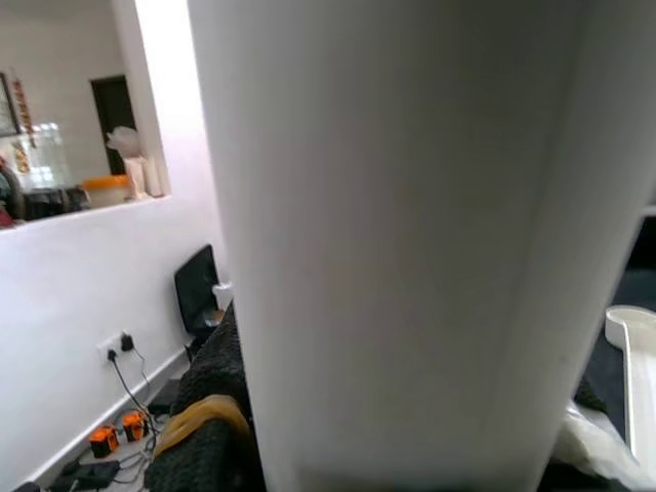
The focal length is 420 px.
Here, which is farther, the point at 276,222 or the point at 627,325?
the point at 627,325

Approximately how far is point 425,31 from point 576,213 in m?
0.026

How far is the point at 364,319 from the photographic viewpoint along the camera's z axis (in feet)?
0.171

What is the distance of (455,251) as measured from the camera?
48mm

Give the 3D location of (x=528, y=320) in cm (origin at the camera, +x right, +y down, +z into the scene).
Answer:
(2.4, 1.0, 5.1)

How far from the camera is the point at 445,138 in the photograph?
0.043 metres

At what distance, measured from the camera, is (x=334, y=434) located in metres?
0.060

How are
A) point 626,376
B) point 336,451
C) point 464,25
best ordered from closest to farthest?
1. point 464,25
2. point 336,451
3. point 626,376

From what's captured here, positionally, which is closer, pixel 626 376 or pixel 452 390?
pixel 452 390

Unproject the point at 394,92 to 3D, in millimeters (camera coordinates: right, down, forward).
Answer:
(7, -15, 43)

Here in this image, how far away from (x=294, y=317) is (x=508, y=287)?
0.026 m

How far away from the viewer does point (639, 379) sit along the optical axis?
414 millimetres

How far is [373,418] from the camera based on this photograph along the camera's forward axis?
0.058m

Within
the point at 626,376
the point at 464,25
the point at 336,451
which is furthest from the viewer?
the point at 626,376

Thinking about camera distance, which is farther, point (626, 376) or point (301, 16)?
point (626, 376)

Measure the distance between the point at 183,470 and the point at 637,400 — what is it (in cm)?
45.7

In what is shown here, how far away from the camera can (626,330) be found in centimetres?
48.4

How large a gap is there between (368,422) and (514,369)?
0.021 meters

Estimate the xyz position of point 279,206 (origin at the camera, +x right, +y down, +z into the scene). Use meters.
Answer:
(-0.006, -0.004, 0.049)

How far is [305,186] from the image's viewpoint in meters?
0.047

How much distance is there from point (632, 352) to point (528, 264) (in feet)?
1.711

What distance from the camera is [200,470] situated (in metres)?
0.063
